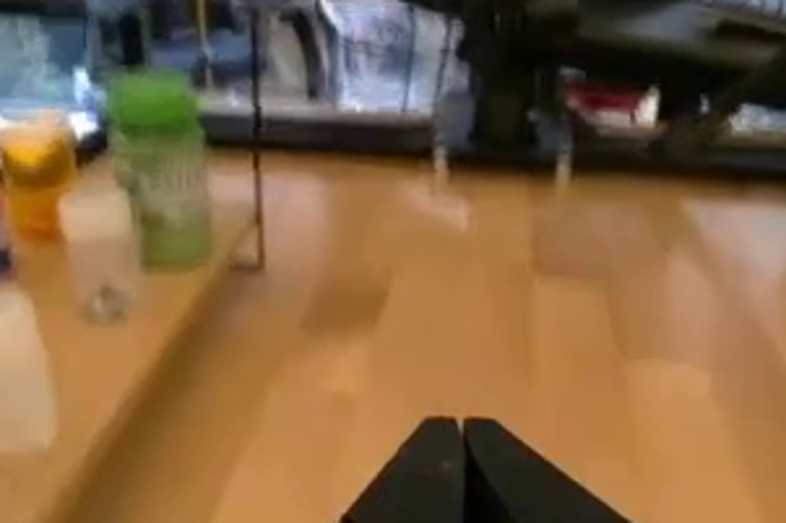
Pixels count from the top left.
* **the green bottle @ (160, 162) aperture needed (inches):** 1.9
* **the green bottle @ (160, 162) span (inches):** 4.3
